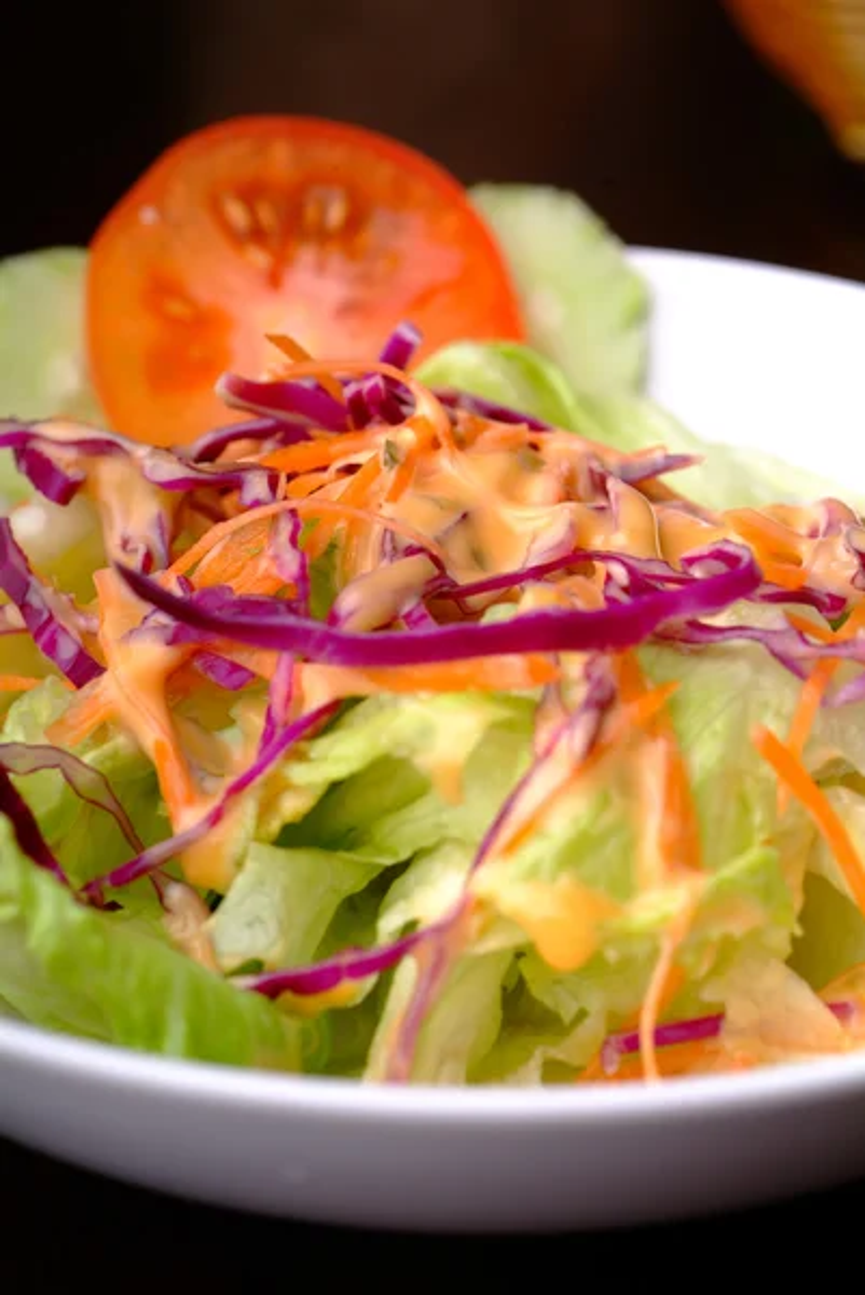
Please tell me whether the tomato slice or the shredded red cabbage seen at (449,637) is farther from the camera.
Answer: The tomato slice
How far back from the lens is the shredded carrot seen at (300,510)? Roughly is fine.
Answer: Approximately 28 cm
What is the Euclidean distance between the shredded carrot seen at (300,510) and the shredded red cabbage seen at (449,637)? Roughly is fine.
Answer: Approximately 3 cm
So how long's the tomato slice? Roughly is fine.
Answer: Approximately 6 cm
